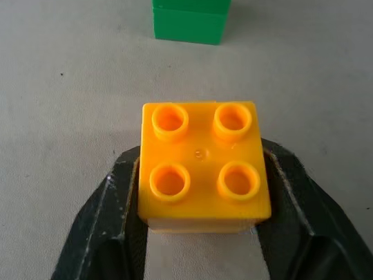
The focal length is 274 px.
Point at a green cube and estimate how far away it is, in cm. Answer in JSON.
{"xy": [193, 7], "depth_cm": 11.4}
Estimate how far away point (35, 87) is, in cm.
12.6
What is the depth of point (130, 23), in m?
0.14
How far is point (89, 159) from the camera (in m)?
0.11
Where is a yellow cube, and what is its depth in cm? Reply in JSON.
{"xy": [203, 165], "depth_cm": 7.5}
